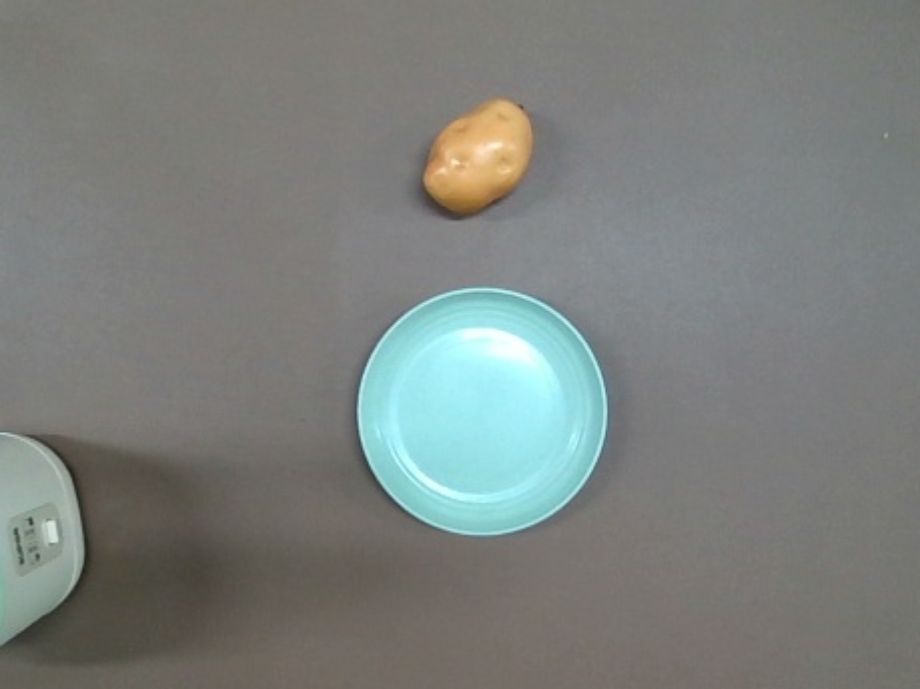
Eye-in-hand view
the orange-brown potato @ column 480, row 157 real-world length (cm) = 9
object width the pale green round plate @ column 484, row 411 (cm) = 20
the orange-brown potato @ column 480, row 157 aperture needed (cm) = 7
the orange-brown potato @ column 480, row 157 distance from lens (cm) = 57
